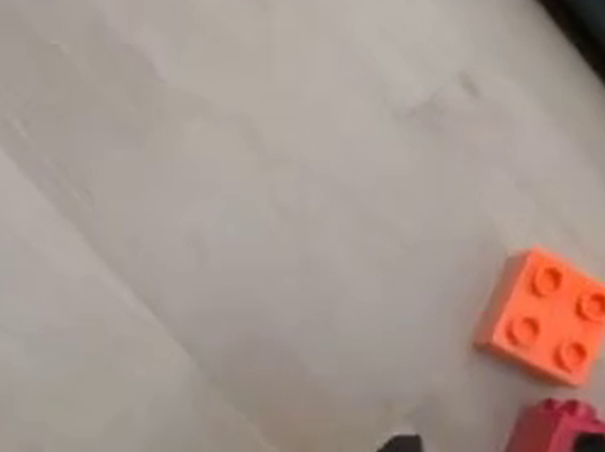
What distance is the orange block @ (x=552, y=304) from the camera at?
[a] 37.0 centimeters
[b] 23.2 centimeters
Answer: b
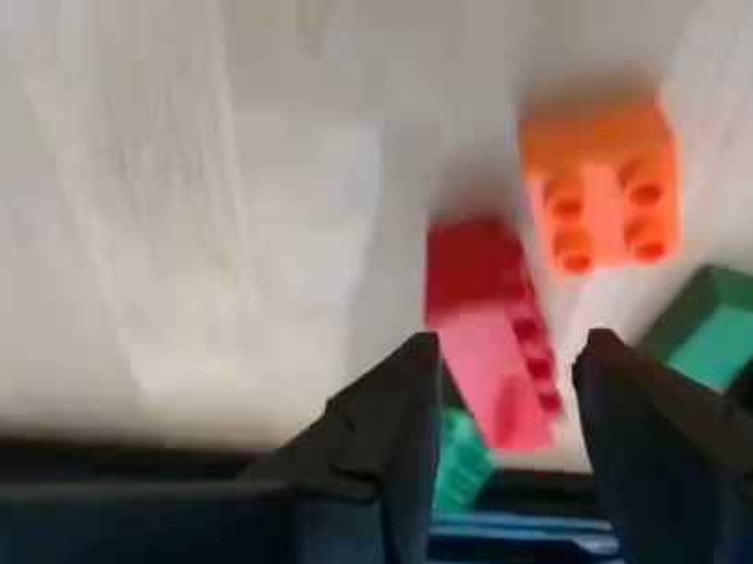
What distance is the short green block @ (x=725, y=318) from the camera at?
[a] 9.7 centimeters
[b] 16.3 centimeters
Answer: b
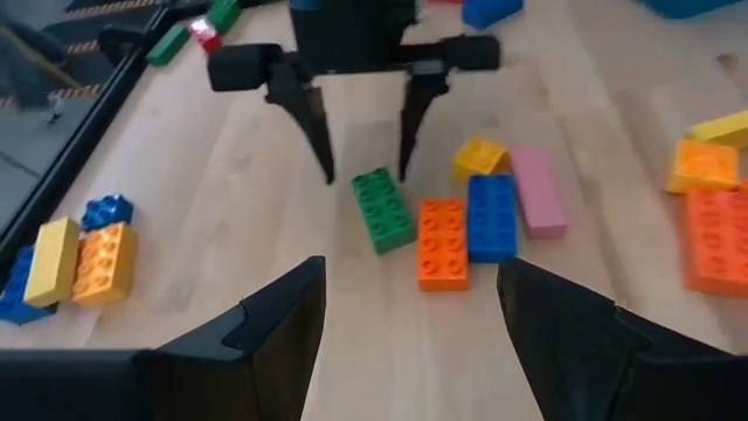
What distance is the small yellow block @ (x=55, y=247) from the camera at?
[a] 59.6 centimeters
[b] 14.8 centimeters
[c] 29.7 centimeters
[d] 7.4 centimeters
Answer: c
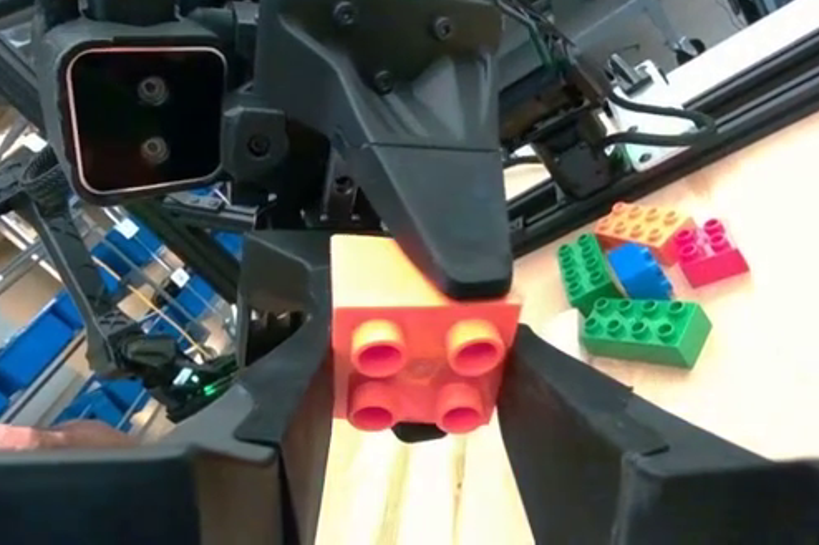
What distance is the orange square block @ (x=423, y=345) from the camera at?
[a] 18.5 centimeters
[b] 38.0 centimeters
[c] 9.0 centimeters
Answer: c
